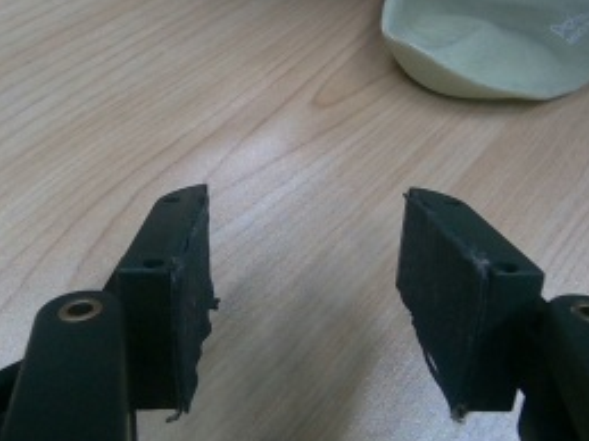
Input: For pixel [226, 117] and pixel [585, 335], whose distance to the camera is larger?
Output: pixel [226, 117]
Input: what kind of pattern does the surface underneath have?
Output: it has light wood grain with curving, streaky lines.
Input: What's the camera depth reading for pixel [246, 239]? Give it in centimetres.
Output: 12.5
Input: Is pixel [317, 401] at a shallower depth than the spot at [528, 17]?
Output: Yes.
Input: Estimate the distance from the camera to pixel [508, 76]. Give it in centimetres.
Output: 16.5
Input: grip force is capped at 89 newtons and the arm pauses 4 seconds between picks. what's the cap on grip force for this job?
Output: 89 newtons
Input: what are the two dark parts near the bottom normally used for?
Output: they're gripper fingers, used for grabbing and holding things.
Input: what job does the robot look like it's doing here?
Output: it seems to be getting ready to handle the pale green fabric item.
